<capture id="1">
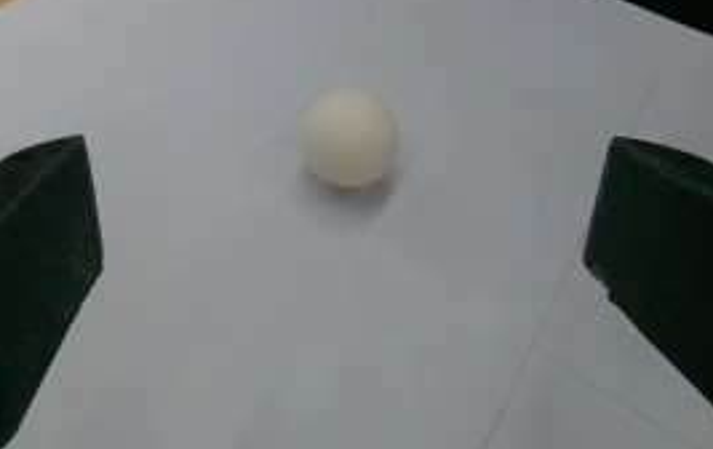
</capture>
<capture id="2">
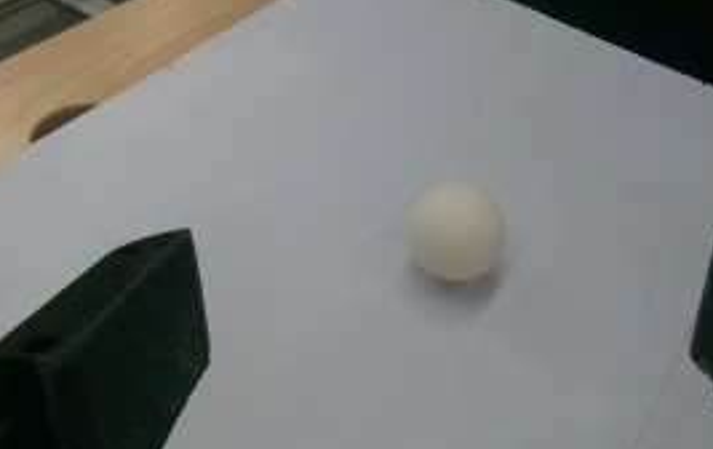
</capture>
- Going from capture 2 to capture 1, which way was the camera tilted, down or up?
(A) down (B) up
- A
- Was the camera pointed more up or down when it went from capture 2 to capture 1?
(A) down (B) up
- A
